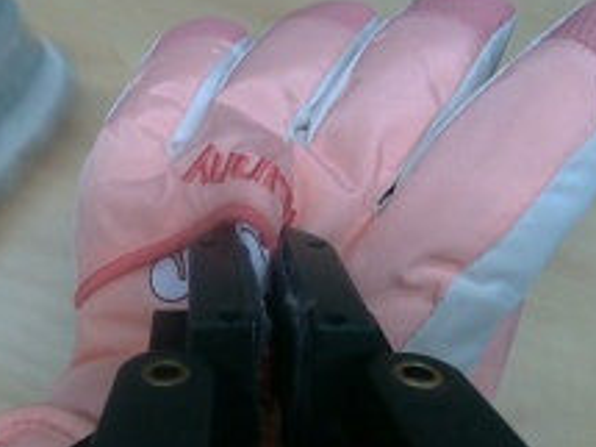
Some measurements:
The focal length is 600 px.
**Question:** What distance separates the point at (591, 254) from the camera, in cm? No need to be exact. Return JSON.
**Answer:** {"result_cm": 26}

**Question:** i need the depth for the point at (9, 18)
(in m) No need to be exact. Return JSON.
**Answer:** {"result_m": 0.21}

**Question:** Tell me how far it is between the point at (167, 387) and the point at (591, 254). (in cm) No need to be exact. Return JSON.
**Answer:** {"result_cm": 23}

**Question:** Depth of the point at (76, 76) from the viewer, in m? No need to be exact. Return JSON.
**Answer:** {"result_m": 0.24}

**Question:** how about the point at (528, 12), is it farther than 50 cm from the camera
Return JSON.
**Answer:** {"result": false}

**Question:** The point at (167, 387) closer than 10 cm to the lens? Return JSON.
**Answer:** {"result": true}

